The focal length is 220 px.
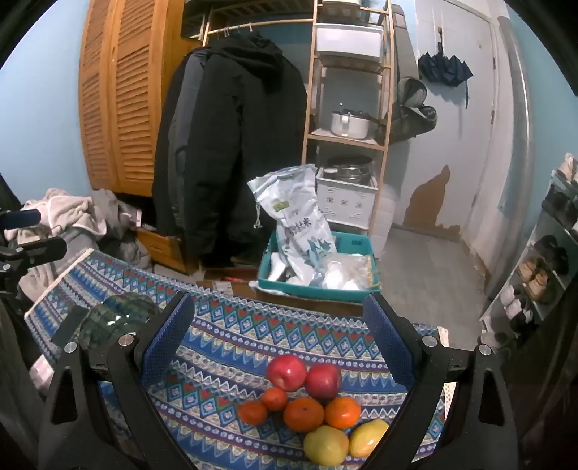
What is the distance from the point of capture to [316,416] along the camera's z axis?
26.1 centimetres

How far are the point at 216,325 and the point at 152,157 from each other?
27.63 inches

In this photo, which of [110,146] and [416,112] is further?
[110,146]

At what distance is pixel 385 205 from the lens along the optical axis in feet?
3.45

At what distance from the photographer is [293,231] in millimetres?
627

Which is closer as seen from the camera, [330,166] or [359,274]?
[359,274]

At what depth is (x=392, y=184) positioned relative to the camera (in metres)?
0.99

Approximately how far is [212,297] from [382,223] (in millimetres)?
961

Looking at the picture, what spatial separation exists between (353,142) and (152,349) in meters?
0.79

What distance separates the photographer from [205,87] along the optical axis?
0.53 m

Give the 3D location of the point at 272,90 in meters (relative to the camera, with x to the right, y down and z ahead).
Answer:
(-0.026, -0.525, 0.697)

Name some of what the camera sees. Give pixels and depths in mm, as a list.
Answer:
- table (231,325): 445 mm

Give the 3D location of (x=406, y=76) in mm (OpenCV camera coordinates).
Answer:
(453, -564, 551)

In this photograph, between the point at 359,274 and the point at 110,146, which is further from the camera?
the point at 110,146

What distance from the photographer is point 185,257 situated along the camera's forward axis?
100.7 cm

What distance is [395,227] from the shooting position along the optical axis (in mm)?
1575

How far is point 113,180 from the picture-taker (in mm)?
888

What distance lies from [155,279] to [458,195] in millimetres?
1889
